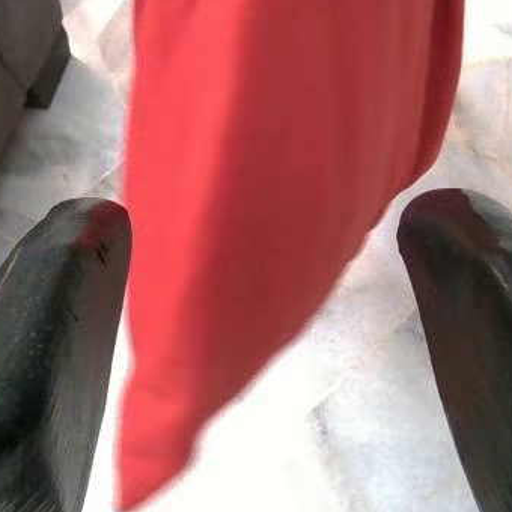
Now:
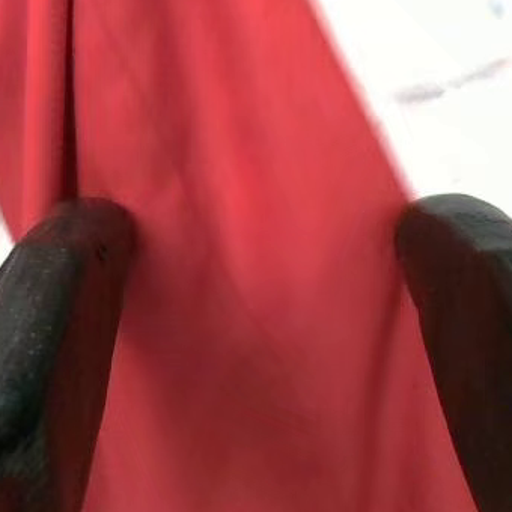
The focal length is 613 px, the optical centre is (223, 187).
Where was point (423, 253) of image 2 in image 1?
on the gripper
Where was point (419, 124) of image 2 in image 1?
out of view
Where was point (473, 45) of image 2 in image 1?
out of view
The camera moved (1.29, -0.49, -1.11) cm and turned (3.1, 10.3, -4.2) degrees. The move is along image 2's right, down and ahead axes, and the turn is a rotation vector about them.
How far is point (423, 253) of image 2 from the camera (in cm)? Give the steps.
Match in image 1: it moves with the camera, so can't triangulate
Depth ≈ 8.8 cm
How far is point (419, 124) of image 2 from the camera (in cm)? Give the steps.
Match in image 1: out of view, so can't triangulate
Depth ≈ 96.2 cm
